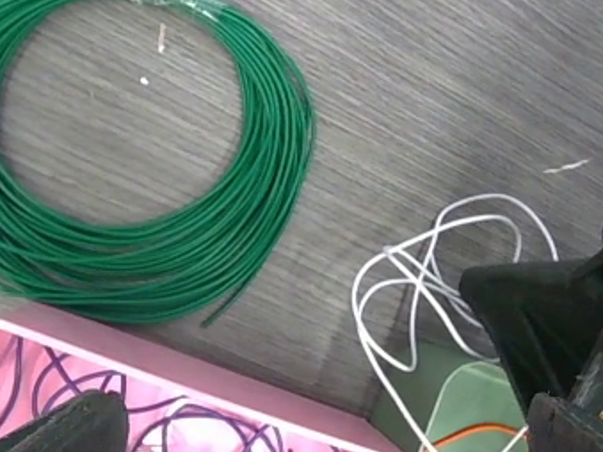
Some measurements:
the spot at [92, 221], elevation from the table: 0 mm
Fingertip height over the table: 147 mm
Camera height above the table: 288 mm
